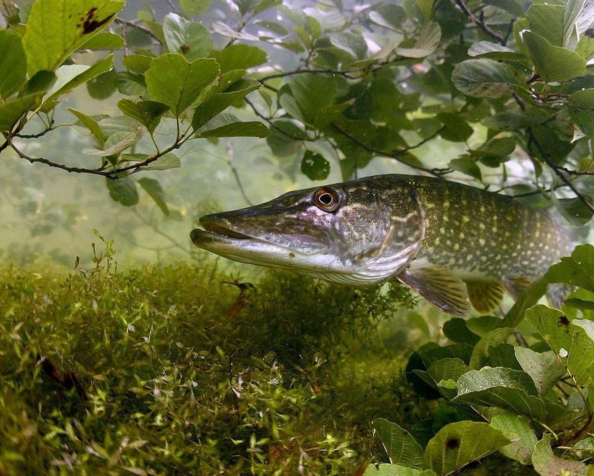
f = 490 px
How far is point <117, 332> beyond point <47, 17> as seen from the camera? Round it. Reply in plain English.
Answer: Roughly 8cm farther from the camera.
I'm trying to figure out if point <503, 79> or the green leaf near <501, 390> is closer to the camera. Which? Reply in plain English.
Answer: The closer one is the green leaf near <501, 390>.
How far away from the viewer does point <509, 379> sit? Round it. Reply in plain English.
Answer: The depth is 35cm.
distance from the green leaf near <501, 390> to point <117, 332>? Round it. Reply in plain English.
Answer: About 27cm.
